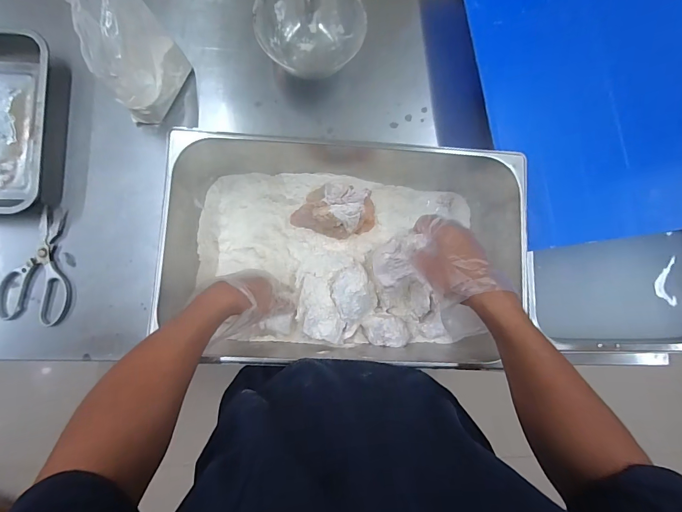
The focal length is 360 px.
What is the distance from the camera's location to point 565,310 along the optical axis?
0.680 m

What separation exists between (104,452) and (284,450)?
0.167 meters

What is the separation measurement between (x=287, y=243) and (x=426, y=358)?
31.6 centimetres

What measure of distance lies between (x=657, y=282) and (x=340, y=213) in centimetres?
56.3

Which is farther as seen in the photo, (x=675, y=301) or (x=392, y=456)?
(x=675, y=301)

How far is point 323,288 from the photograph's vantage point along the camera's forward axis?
0.571 m

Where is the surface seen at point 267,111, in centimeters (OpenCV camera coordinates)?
(-13.9, -27.1, 67.3)

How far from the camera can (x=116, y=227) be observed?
24.88 inches

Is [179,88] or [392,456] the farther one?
[179,88]

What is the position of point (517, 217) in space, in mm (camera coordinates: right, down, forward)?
(266, -57, 542)

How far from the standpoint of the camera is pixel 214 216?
61.9 centimetres

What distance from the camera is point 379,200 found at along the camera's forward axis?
65.4cm

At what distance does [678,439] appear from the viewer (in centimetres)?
167.7

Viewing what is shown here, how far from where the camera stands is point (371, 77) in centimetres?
70.7

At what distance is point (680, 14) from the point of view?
59.8cm

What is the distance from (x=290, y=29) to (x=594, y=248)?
694mm

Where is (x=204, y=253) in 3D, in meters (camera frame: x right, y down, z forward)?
(-0.233, -0.004, 0.612)

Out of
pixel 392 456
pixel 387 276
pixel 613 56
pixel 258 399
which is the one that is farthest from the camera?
pixel 613 56

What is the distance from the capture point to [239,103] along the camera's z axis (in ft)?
2.215

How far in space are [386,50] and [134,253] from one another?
1.998 feet

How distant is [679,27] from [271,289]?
791 millimetres

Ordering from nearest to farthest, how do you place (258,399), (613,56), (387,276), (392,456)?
(392,456)
(258,399)
(387,276)
(613,56)
